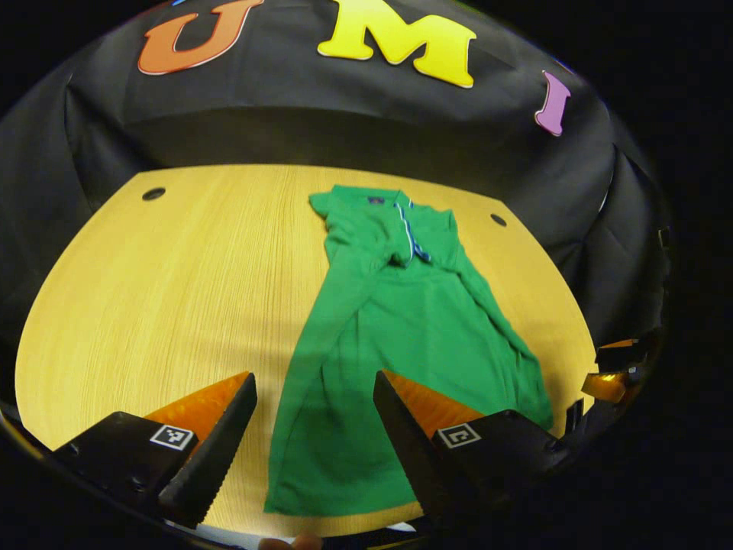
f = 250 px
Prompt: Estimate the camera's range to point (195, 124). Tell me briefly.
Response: Point (195, 124) sits 0.321 m from the camera.

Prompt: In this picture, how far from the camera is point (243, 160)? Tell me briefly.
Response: The range from the camera to point (243, 160) is 0.446 m.

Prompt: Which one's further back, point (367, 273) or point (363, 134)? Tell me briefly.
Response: Between point (367, 273) and point (363, 134), the object deeper in the scene is point (363, 134).

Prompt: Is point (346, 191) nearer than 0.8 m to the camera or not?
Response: Yes.

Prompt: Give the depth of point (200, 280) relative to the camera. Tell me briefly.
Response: The depth of point (200, 280) is 0.222 m.

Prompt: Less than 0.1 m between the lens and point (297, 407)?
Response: No.

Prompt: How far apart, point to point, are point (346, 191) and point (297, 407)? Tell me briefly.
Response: The real-world distance between point (346, 191) and point (297, 407) is approximately 0.385 m.

